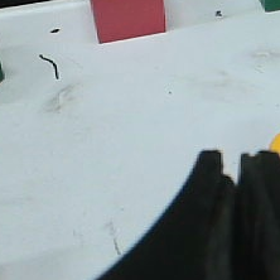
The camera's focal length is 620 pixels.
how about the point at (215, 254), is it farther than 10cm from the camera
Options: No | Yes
No

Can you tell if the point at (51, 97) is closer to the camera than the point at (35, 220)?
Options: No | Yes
No

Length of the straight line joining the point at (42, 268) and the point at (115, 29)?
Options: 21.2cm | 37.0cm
21.2cm

